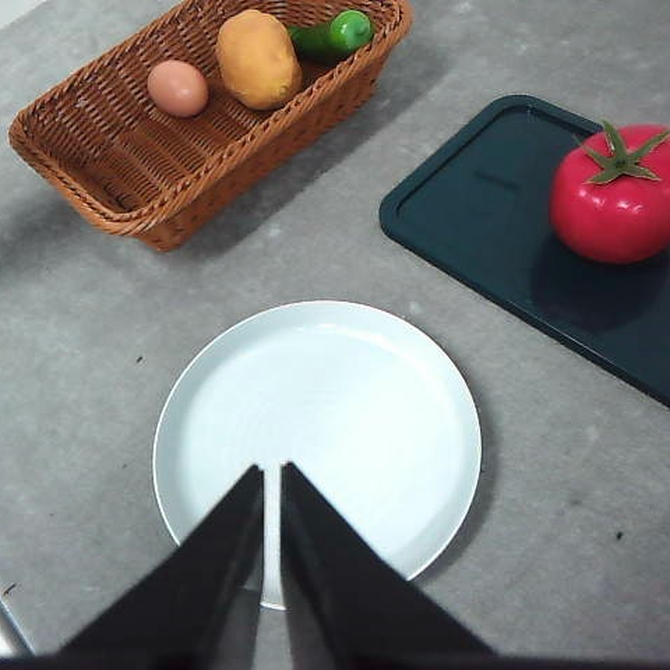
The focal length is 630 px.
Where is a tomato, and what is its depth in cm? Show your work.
Position in the image: (624, 194)
Edge pixels: (623, 262), (630, 124)
Size in the image = sqrt((630 - 623)^2 + (262 - 124)^2) = 138 px
Physical size: about 8.1 cm
Distance = focal length * physical size / size in the image = 630 * 8.1 / 138 = 37.0 cm
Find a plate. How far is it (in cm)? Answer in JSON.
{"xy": [317, 444], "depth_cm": 37.1}
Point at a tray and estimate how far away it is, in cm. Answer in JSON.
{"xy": [538, 251], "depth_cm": 40.9}
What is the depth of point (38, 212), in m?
0.541
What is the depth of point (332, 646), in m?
0.072
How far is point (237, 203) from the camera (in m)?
0.497
